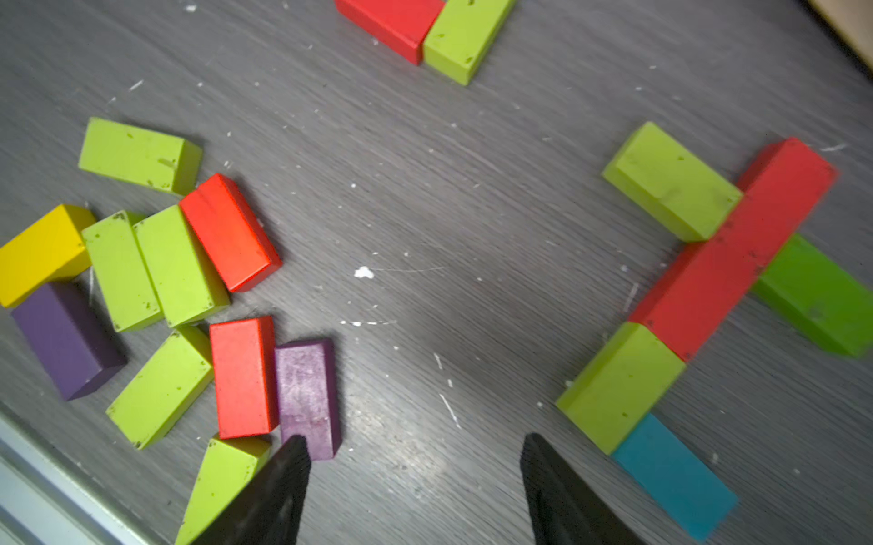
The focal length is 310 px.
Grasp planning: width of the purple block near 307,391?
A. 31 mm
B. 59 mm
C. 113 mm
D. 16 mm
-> A. 31 mm
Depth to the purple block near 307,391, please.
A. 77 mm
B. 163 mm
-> B. 163 mm
